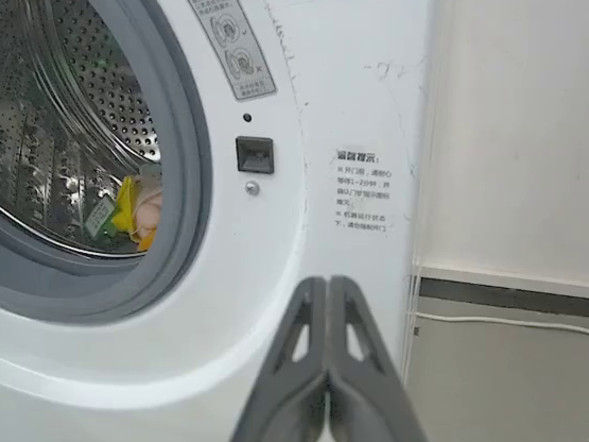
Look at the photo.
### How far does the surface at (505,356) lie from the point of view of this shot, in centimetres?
That's 79.1 centimetres.

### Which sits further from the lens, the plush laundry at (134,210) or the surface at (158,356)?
The plush laundry at (134,210) lies farther out.

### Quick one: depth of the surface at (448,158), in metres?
The depth is 0.808 metres.

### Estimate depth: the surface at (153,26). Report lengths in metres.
The surface at (153,26) sits about 0.294 metres away.

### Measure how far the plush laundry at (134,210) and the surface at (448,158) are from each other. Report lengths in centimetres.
Approximately 47.4 centimetres.

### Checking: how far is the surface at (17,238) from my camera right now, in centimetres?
About 51.3 centimetres.

